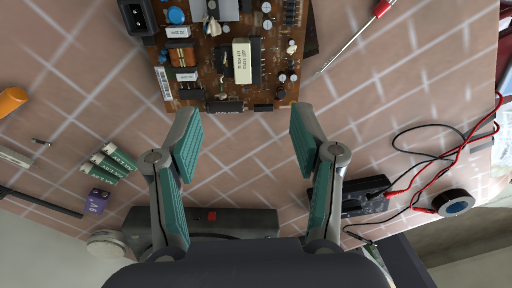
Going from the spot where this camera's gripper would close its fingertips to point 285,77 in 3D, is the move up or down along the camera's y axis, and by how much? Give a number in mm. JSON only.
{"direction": "up", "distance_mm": 58}

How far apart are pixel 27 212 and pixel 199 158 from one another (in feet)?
1.071

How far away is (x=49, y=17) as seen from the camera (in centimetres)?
19.6

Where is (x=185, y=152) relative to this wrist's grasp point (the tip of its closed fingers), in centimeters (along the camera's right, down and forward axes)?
(-3.0, 1.3, -2.7)

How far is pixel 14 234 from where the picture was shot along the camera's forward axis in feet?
1.340

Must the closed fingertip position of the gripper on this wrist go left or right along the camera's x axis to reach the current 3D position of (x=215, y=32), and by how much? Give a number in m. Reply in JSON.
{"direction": "left", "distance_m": 0.029}

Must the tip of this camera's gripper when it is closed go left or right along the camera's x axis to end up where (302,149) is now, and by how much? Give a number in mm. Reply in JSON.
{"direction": "right", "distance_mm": 31}

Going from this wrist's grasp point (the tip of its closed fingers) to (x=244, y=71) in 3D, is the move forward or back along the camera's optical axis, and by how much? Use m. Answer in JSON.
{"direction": "forward", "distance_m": 0.064}

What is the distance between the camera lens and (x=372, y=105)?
0.263 meters

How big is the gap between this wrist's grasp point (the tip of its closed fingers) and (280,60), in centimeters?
11.2

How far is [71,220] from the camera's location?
382 mm

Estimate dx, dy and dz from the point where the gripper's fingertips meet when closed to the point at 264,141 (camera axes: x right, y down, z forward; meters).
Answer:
(0.018, 0.005, 0.155)

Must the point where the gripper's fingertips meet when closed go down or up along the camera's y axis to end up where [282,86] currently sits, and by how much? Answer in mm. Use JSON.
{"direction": "up", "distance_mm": 53}

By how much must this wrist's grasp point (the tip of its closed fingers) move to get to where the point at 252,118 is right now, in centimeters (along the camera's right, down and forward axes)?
(0.2, -2.3, 13.2)

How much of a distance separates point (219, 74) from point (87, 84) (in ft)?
0.486

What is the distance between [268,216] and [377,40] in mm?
290

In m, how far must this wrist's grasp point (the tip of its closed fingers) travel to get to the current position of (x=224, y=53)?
0.097

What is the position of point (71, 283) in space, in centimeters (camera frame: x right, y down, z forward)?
(-37.7, 28.5, 43.8)

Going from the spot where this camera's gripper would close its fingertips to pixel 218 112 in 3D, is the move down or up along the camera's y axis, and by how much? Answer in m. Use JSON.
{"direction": "up", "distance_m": 0.025}

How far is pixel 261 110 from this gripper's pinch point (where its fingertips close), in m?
0.108
